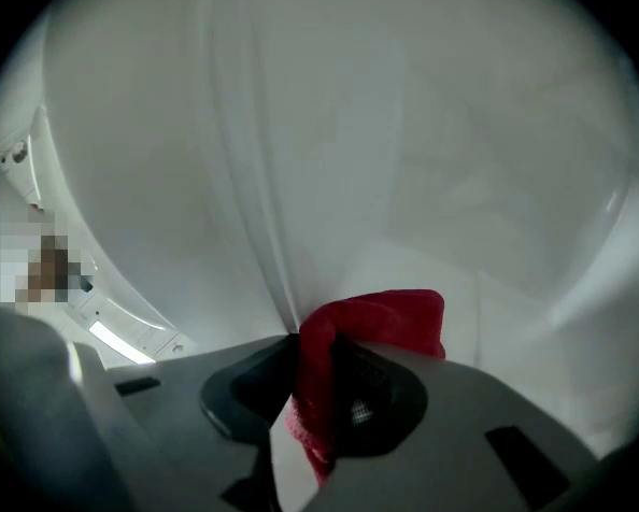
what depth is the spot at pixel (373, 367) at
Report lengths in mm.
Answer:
~63 mm
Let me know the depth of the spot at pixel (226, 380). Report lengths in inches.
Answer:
~1.9 in
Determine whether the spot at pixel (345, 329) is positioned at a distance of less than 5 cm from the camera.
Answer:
No
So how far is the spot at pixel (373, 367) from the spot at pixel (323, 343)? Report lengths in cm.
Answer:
~3.9 cm
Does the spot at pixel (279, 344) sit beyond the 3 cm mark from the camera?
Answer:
Yes
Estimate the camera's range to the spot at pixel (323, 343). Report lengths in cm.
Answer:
~9.4 cm
